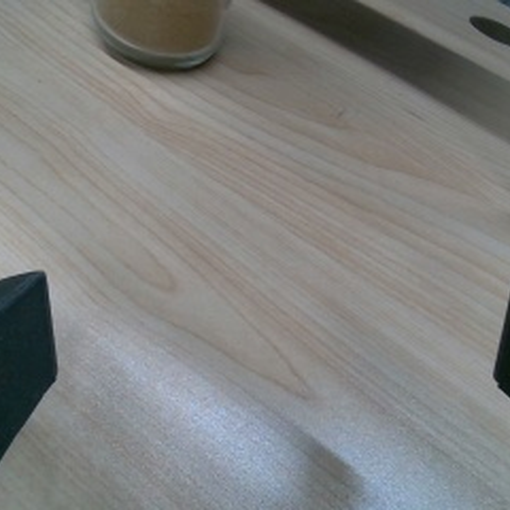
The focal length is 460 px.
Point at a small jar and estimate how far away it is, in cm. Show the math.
Location: (162, 26)
Opposite edges: (100, 35), (224, 35)
Span in the image = 224 - 100 = 124 px
Actual span ≈ 4.3 cm
Distance from the camera = focal length · actual span / span in the image = 460 · 4.3 / 124 = 16.0 cm
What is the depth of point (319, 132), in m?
0.163
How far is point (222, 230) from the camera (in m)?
0.121
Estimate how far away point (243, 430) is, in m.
0.090
